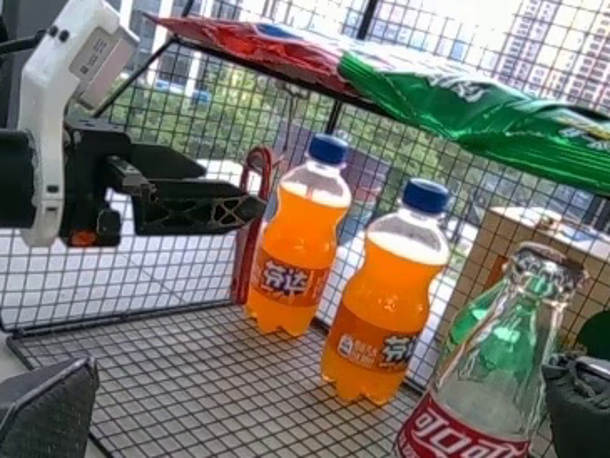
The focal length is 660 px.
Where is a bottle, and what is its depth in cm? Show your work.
Location: (383, 313)
Edge pixels: (352, 398), (430, 181)
Size in pixels = √((430 - 352)² + (398 - 181)²) = 231 px
Real size ≈ 15.7 cm
Depth = focal length × real size / size in pixels = 660 × 15.7 / 231 = 44.9 cm
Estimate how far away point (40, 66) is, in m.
0.297
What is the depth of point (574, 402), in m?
0.091
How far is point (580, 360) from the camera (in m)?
0.093
